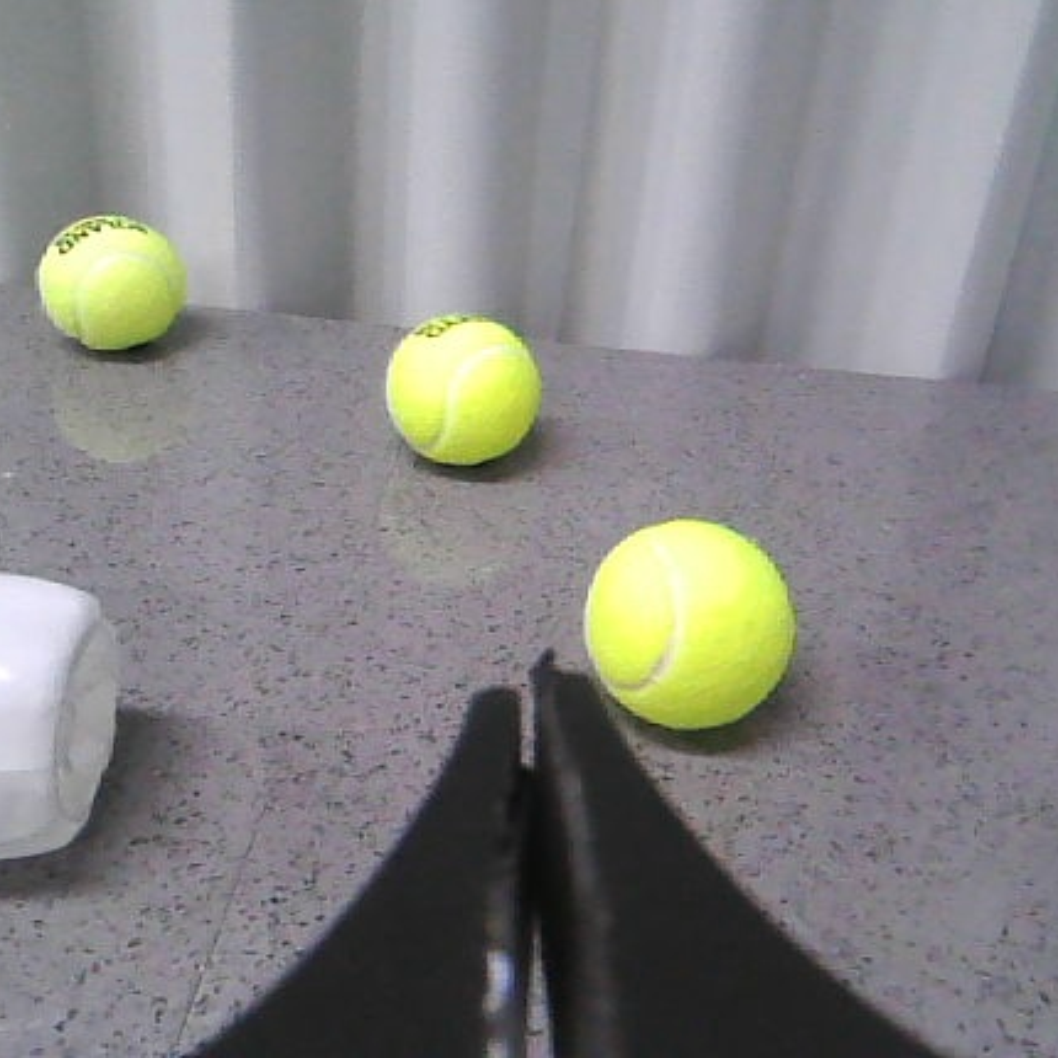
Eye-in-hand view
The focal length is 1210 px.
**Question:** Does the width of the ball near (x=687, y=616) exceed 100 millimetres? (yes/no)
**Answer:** no

